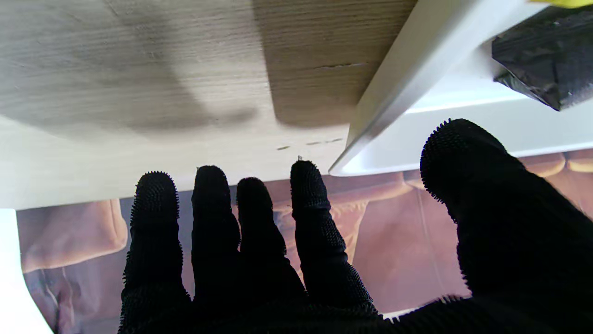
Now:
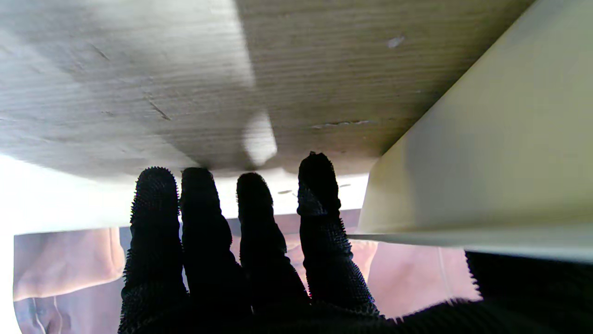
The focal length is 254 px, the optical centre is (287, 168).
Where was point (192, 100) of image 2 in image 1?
[222, 42]
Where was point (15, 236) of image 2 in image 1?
[18, 211]
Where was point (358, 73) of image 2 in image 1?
[350, 17]
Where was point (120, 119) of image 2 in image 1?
[161, 62]
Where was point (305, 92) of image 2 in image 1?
[310, 34]
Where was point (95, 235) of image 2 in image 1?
[97, 207]
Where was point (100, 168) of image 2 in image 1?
[128, 118]
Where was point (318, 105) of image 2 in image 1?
[318, 48]
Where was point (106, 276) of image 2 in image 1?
[111, 246]
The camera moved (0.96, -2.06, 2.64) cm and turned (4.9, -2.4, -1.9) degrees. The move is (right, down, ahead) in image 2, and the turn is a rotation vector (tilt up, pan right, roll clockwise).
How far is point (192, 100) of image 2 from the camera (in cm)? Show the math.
Same point in image 1: (222, 42)
Lens distortion: small
With the camera's turn undone = (222, 42) rotated by (-4.9, 2.4, 1.9) degrees = (239, 67)
Shift in x = 239 - 192 = 47 px
Pixels from centre = 239 - 287 = -48 px
Depth = (focal length * move right - pixels from centre * move ahead) / shift = (254 * 0.96 - (-48) * 2.64) / 47 = (243.84 - (-126.72)) / 47 = 370.56 / 47 = 7.9 cm
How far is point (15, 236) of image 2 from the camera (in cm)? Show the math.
Same point in image 1: (18, 211)
Lens distortion: too large to triangulate
Depth: about 47.3 cm
